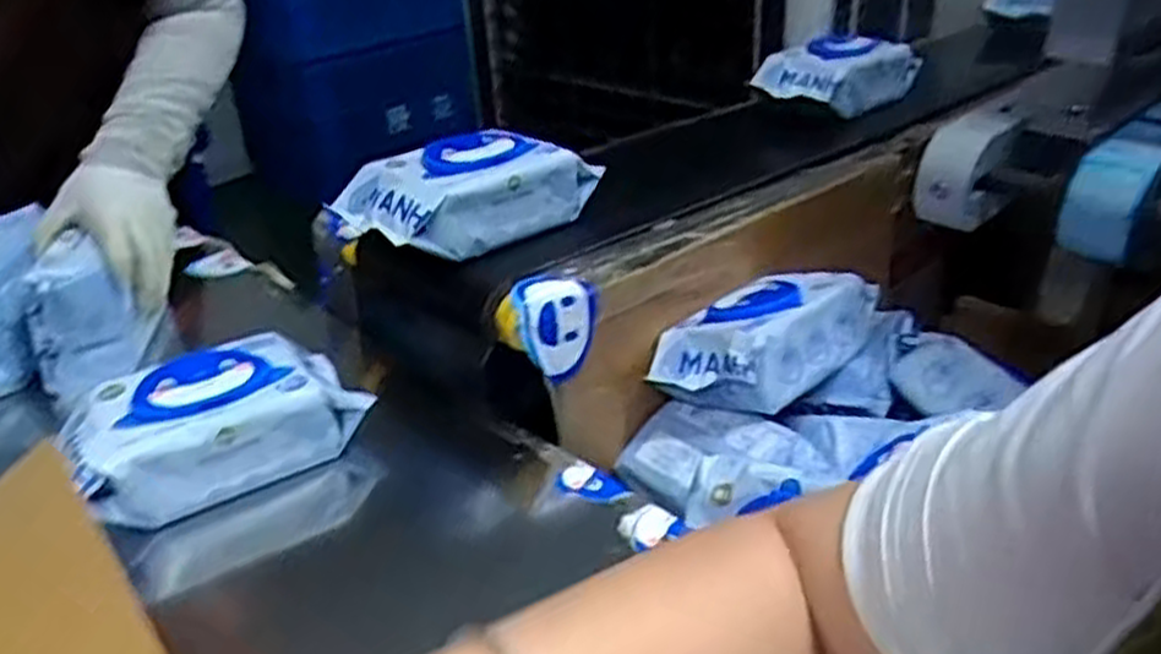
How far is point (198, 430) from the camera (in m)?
0.688
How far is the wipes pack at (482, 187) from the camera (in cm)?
84.6
